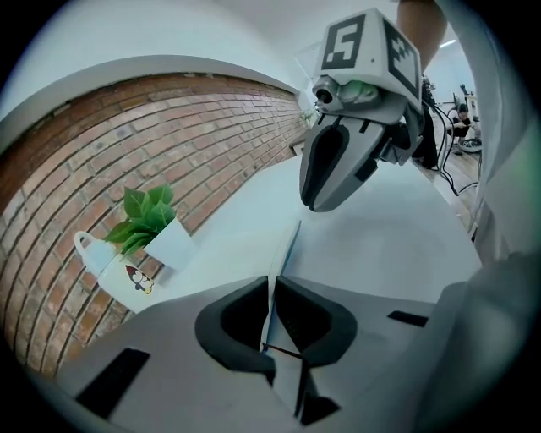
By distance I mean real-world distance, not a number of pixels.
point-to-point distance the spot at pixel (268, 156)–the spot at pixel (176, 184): 66.8 centimetres.
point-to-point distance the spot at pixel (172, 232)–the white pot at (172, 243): 2.4 centimetres.
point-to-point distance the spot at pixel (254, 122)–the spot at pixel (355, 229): 99.1 centimetres.
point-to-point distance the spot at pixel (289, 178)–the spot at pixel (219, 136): 45.7 centimetres.
